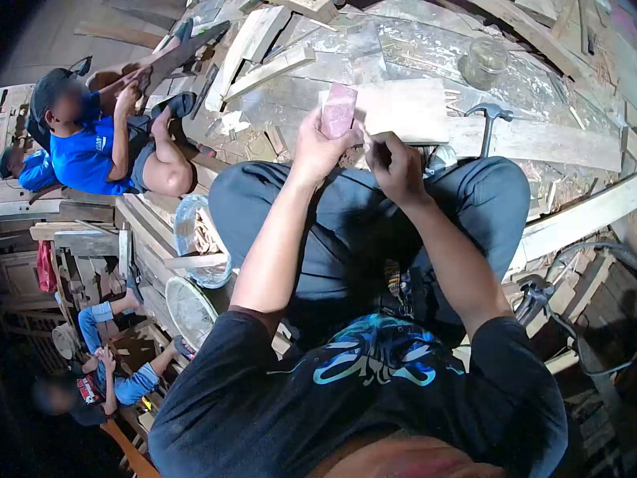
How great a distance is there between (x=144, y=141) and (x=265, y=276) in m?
0.950

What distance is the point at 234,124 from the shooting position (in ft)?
2.637

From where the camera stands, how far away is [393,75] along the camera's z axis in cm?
54.4

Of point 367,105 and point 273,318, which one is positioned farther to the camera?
point 367,105

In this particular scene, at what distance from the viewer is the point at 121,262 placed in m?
1.489

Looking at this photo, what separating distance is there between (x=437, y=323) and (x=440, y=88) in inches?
18.24

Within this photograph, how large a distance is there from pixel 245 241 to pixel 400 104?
39.6 centimetres

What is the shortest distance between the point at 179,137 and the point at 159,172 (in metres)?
0.470

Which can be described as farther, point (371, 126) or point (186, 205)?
point (186, 205)

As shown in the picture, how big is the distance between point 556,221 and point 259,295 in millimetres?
709

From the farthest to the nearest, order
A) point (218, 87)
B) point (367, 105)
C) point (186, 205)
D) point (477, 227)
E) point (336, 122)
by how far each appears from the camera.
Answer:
1. point (218, 87)
2. point (186, 205)
3. point (367, 105)
4. point (477, 227)
5. point (336, 122)

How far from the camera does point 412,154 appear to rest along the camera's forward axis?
0.303m

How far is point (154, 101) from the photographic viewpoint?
1091mm

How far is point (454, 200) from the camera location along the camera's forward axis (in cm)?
37.1

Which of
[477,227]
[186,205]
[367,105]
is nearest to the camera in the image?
[477,227]

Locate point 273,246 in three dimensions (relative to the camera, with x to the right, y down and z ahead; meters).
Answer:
(-0.063, 0.010, 0.340)

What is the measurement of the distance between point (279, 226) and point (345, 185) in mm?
195

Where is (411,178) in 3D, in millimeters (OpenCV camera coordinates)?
(131, -85, 320)

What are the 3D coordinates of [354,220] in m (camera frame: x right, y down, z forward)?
(0.071, -0.037, 0.481)

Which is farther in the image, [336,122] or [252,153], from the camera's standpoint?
[252,153]

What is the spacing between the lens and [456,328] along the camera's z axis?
15.65 inches

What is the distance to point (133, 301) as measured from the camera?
1.360m

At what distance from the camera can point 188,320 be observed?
75.3 cm
